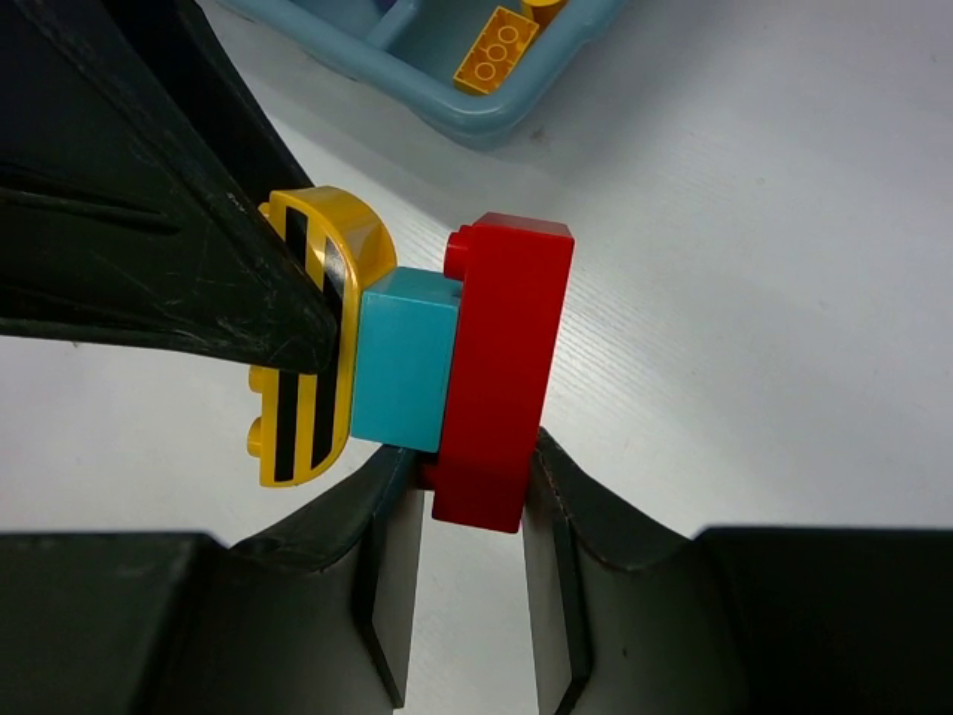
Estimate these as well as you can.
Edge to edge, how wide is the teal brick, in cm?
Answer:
1.9cm.
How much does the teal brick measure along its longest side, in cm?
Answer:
3.7cm.
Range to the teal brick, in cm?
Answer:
11.4cm.
